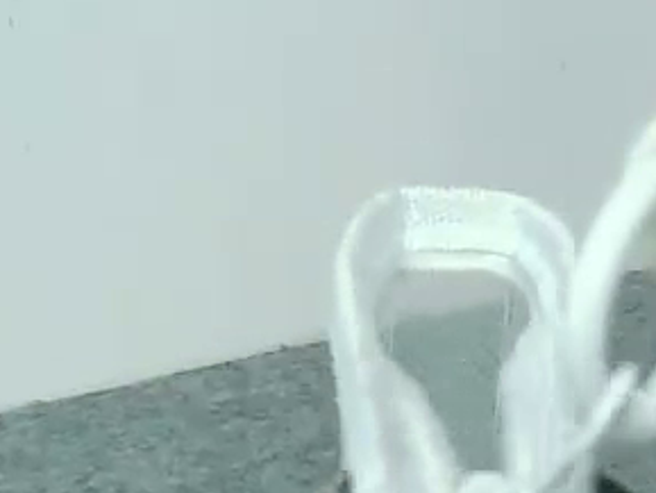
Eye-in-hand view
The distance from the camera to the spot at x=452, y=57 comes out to 51 cm.
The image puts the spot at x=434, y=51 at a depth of 50 cm.
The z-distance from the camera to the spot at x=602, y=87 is 53 cm.
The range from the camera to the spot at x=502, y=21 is 50 cm.
